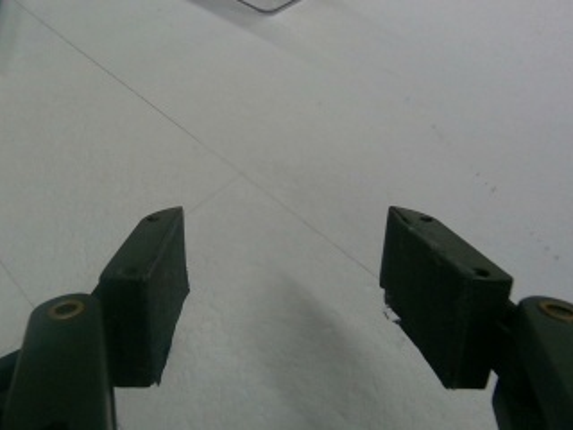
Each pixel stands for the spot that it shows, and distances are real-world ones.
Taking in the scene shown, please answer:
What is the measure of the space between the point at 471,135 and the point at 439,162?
2.7 cm

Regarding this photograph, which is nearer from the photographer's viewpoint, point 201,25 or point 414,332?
point 414,332

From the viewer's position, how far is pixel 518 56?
0.237m

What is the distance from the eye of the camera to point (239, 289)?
13.6 centimetres

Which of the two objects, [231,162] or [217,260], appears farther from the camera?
[231,162]

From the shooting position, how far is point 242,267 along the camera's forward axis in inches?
5.55

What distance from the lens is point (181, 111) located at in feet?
0.610

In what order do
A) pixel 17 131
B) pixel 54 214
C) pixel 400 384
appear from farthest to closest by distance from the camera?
pixel 17 131 → pixel 54 214 → pixel 400 384

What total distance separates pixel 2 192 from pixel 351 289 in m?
0.144

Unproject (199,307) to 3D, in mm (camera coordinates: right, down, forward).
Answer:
(-30, 31, 131)

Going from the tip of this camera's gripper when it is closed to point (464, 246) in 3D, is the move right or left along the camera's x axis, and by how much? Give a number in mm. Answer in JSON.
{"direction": "right", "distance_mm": 38}

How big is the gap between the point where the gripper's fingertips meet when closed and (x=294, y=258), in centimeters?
3.5

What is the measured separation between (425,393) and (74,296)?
0.349 ft

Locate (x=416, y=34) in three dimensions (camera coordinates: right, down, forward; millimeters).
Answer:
(78, -109, 243)

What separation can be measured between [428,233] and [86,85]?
0.184 metres

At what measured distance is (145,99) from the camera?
189mm

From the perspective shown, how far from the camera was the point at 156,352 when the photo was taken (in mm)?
72

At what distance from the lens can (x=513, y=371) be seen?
6.9cm

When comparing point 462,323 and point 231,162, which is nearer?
point 462,323

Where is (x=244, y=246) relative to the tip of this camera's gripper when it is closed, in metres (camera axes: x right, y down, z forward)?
(-0.014, 0.005, 0.034)

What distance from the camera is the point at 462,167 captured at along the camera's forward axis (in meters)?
0.181

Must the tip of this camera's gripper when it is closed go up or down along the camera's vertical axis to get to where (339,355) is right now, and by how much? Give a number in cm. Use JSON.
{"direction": "down", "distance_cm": 3.9}

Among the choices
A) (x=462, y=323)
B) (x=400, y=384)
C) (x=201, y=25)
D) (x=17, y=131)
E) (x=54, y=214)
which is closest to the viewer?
(x=462, y=323)

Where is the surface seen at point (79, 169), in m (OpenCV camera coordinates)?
(-0.089, -0.020, 0.160)

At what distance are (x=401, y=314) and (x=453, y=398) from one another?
0.051 meters

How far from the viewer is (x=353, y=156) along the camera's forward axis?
179 mm

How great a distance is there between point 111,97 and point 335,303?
14.6 centimetres
